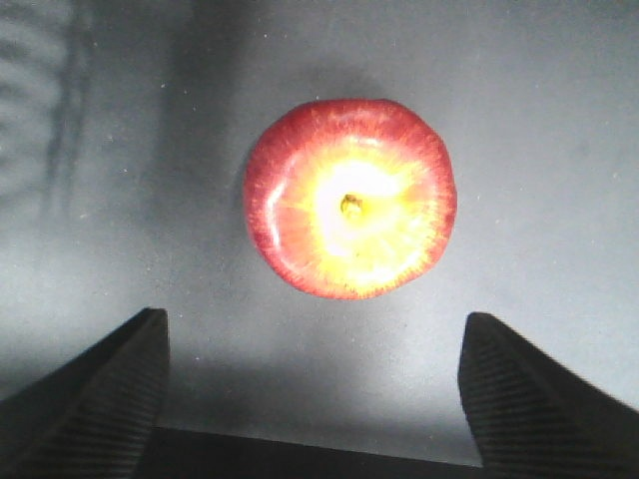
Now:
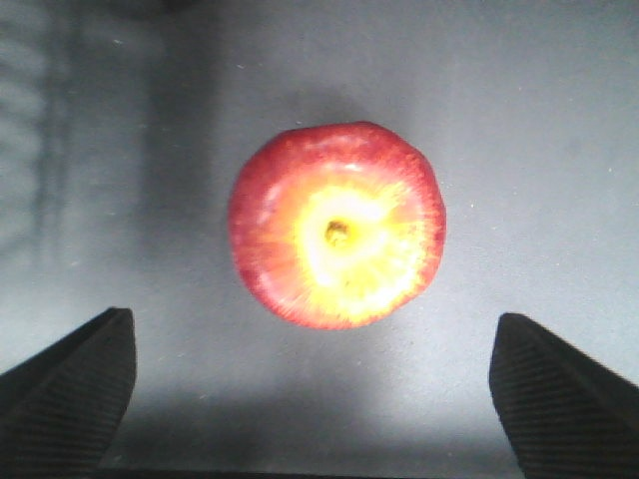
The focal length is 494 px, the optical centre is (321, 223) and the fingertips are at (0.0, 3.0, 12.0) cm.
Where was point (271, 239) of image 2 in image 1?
[287, 205]
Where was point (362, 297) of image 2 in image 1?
[371, 270]
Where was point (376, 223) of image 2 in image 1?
[391, 199]
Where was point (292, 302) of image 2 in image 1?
[301, 268]
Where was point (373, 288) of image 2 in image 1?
[382, 262]
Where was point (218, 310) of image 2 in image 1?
[220, 275]
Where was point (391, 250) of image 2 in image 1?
[403, 227]
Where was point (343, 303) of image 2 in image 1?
[352, 274]
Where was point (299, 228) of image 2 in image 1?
[316, 196]
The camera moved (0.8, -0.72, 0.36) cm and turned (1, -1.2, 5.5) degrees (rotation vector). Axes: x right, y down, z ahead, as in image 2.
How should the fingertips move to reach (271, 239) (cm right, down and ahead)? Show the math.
Match in image 1: (287, 205)
Lens distortion: small
Corrected for the turn = (287, 205) rotated by (-1, 1.2, -5.5) degrees = (296, 216)
Shift in x = 296 - 271 = 25 px
Pixels from centre = 296 - 321 = -25 px
Depth = (focal length · move right - pixels from centre · move ahead) / shift = (494 · 0.8 - (-25) · 0.36) / 25 = (395.2 - (-9)) / 25 = 404.2 / 25 = 16.2 cm
Right of the camera = (x - centre x) · depth / focal length = (271 - 321) · 16.2 / 494 = -1.6 cm
Down from the camera = (y - centre y) · depth / focal length = (239 - 223) · 16.2 / 494 = 0.5 cm
From the fingertips = (right, down, depth) - fingertips = (-1.6, 0.5, 16.2) - (0.0, 3.0, 12.0) = (-1.6, -2.5, 4.2) cm
Would the fingertips close on that exact spot? no
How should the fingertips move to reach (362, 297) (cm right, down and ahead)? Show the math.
Match in image 1: (371, 270)
Lens distortion: small
Corrected for the turn = (371, 270) rotated by (-1, 1.2, -5.5) degrees = (386, 273)
Shift in x = 386 - 362 = 24 px
Pixels from centre = 386 - 321 = 65 px
Depth = (focal length · move right - pixels from centre · move ahead) / shift = (494 · 0.8 - 65 · 0.36) / 24 = (395.2 - 23.4) / 24 = 371.8 / 24 = 15.5 cm
Right of the camera = (x - centre x) · depth / focal length = (362 - 321) · 15.5 / 494 = 1.3 cm
Down from the camera = (y - centre y) · depth / focal length = (297 - 223) · 15.5 / 494 = 2.3 cm
From the fingertips = (right, down, depth) - fingertips = (1.3, 2.3, 15.5) - (0.0, 3.0, 12.0) = (1.3, -0.7, 3.5) cm
Would the fingertips close on that exact spot? no
